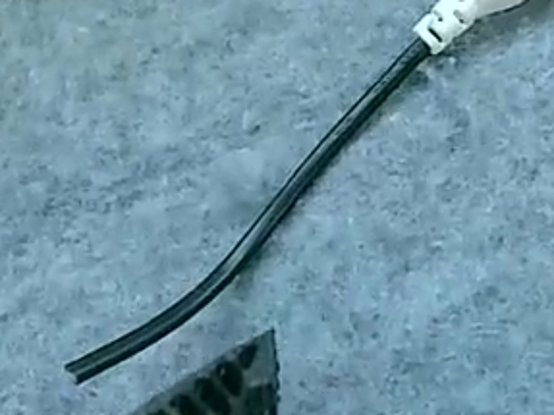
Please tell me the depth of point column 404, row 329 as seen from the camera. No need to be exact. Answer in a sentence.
The z-distance from the camera to point column 404, row 329 is 0.20 m.
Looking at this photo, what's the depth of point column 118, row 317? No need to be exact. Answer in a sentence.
Point column 118, row 317 sits 0.22 m from the camera.
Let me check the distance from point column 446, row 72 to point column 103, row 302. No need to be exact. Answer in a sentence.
From point column 446, row 72 to point column 103, row 302 it is 0.10 m.
